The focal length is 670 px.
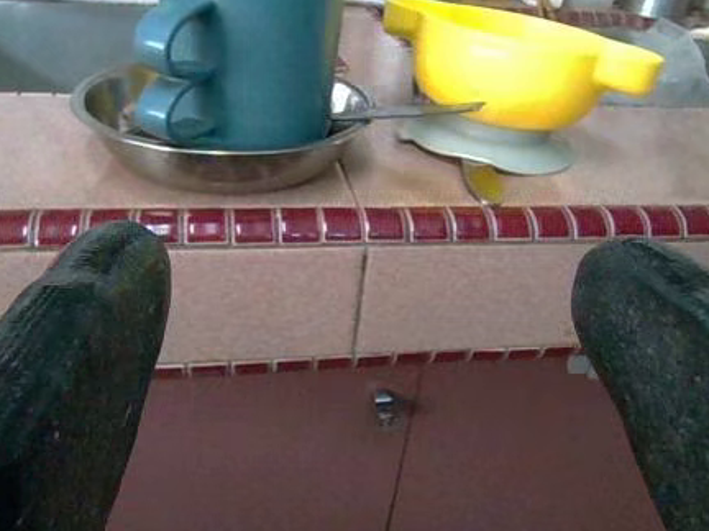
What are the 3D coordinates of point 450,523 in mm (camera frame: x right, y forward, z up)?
(73, 526, -198)

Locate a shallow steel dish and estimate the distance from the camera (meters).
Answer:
(214,163), 0.269 meters

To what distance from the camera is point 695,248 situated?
1.077ft

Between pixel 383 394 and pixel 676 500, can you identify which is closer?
pixel 676 500

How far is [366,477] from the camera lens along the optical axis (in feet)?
1.564

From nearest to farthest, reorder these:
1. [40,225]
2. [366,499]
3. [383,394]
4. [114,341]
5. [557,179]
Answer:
[114,341] → [40,225] → [557,179] → [383,394] → [366,499]

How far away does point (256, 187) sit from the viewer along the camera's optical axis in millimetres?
290

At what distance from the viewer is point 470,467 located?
0.490 meters

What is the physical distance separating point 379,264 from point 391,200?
0.104ft

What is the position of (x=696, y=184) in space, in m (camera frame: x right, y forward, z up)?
(0.184, 0.360, 0.044)

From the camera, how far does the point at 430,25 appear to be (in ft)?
1.083

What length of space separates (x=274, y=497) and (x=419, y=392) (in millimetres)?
131

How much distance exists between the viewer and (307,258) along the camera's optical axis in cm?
28.8

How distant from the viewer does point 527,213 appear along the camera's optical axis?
0.311 meters

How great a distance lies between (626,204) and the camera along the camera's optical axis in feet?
1.079

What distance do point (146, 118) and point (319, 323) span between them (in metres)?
0.120

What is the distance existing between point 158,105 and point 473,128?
16.2 cm

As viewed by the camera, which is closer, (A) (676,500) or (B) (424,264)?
(A) (676,500)
